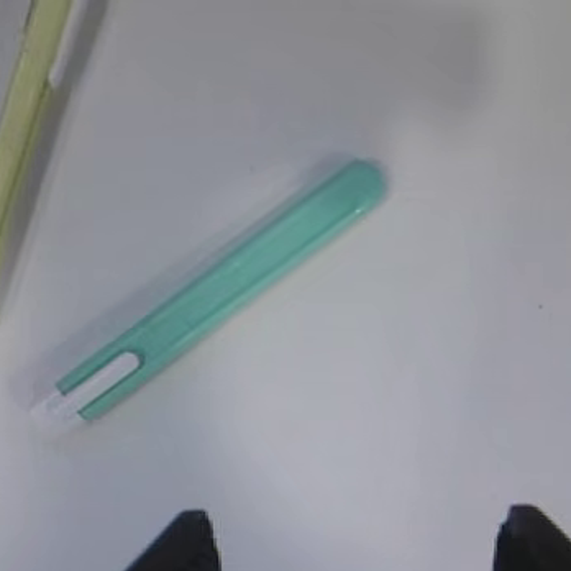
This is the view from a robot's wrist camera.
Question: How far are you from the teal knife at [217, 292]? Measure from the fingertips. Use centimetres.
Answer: 13.9

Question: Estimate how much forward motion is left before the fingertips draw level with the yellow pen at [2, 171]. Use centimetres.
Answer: 13.4

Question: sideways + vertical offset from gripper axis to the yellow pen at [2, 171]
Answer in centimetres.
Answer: left 9.6; up 2.8

